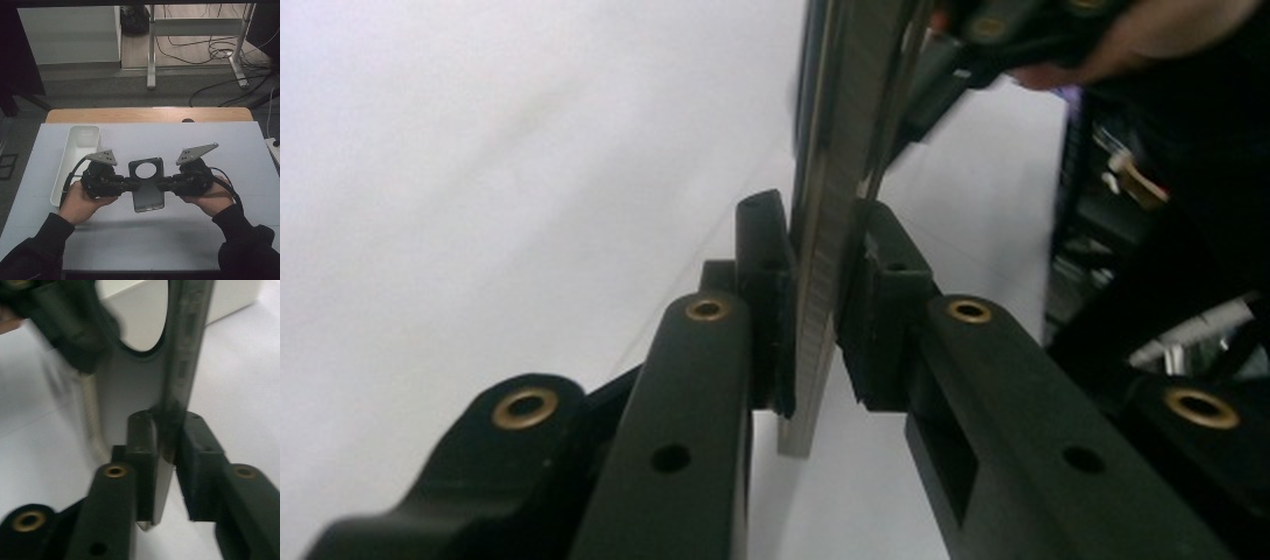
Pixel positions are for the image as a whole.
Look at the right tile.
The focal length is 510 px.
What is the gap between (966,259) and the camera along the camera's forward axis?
323mm

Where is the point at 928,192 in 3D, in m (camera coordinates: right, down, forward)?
(0.104, -0.060, 0.346)

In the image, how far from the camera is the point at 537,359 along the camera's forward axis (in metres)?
0.211

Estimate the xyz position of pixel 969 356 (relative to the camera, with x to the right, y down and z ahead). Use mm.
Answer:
(26, 10, 68)

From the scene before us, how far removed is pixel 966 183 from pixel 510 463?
0.363m

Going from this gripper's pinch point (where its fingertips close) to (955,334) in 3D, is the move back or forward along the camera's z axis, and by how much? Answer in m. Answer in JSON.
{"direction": "back", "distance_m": 0.035}

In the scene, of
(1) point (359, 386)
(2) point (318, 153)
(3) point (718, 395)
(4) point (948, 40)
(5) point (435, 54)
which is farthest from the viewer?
(5) point (435, 54)

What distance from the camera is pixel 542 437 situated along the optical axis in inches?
2.26

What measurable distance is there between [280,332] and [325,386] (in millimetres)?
29

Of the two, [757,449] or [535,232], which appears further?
[535,232]

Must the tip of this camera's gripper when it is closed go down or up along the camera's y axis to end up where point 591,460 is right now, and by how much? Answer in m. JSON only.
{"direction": "down", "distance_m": 0.028}

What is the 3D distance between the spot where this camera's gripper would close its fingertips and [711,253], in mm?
163

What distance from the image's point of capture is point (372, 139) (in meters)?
0.242

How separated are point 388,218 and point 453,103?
7.8 centimetres

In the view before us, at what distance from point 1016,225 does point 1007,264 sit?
4.3cm

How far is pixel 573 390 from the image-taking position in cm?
6.5

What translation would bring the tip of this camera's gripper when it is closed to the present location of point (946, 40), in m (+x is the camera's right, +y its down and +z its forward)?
(0.039, -0.056, 0.020)

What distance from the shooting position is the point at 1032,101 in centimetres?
46.0

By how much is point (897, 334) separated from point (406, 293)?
0.214 meters

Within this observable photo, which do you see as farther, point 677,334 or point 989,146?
point 989,146

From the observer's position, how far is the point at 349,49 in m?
0.264

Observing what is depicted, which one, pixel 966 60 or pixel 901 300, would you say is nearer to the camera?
pixel 901 300

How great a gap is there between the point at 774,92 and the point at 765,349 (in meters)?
0.298

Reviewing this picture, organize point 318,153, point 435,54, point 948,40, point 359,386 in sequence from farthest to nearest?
1. point 435,54
2. point 318,153
3. point 359,386
4. point 948,40

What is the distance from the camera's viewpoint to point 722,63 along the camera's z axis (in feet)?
1.154

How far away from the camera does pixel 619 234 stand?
0.255 m

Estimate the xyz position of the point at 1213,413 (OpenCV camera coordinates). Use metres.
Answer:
(0.055, 0.017, 0.063)
